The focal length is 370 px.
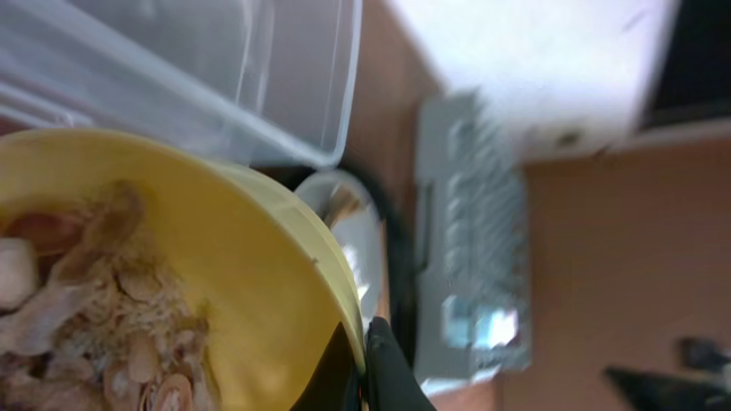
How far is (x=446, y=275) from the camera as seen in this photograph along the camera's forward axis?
0.55m

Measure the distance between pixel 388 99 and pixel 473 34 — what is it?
0.764ft

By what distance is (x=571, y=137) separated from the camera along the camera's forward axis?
3.342 feet

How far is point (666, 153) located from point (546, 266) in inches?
16.57

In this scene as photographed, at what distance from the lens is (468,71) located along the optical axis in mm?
763

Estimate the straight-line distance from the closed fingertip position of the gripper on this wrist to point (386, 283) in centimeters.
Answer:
40.7

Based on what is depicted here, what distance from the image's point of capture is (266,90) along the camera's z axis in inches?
11.56

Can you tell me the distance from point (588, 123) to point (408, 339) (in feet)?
2.52

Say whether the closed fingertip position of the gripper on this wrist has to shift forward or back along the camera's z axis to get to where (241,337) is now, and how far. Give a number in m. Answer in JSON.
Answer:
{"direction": "forward", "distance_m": 0.029}

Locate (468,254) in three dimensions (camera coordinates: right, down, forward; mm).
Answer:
(152, 71, 549)

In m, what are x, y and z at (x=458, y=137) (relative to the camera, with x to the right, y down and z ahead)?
(0.154, -0.115, 0.619)

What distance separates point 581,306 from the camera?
38.62 inches

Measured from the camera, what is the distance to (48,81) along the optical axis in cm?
19.6

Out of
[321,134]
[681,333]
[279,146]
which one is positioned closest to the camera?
[279,146]

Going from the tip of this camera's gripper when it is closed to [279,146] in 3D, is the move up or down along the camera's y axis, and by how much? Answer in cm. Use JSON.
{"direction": "up", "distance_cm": 6.7}

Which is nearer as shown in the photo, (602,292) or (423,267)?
(423,267)

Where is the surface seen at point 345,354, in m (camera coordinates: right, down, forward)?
(-0.004, 0.029, 0.073)

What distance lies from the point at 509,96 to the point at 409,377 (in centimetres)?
89.1

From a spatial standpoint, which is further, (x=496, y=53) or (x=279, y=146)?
(x=496, y=53)

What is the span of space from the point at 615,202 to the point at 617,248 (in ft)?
0.41

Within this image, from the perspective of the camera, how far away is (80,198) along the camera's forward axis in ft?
0.35

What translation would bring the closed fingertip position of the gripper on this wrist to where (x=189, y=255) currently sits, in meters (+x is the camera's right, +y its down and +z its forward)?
(-0.057, -0.018, 0.025)

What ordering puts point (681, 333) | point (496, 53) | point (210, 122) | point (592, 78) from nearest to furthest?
point (210, 122), point (496, 53), point (592, 78), point (681, 333)

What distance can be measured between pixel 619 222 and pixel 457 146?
0.65 meters

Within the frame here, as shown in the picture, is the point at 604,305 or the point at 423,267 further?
the point at 604,305

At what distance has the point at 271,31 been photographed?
1.084 feet

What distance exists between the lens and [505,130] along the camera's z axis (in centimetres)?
101.1
